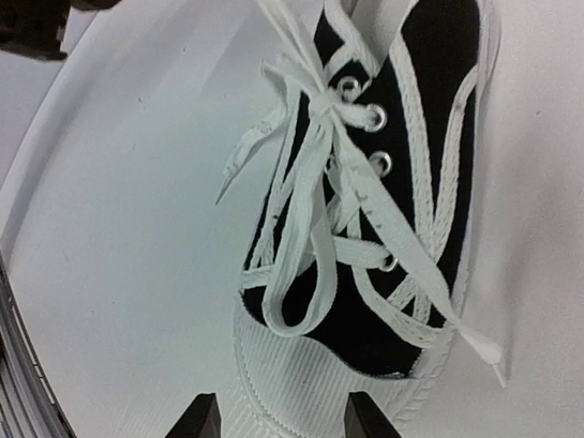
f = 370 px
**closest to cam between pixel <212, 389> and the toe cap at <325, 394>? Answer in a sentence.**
In the depth comparison of pixel <212, 389> and the toe cap at <325, 394>, the closer one is the toe cap at <325, 394>.

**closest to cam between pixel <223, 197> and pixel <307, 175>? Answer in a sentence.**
In the depth comparison of pixel <223, 197> and pixel <307, 175>, the closer one is pixel <307, 175>.

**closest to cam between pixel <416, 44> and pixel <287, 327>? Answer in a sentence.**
In the depth comparison of pixel <416, 44> and pixel <287, 327>, the closer one is pixel <416, 44>.

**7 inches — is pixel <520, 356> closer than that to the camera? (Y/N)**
Y

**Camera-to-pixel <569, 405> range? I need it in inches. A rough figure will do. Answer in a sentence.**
From where the picture was taken, pixel <569, 405> is about 4 inches away.

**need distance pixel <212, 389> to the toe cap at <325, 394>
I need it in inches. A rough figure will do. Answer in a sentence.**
The segment joining pixel <212, 389> and the toe cap at <325, 394> has a length of 4 inches.

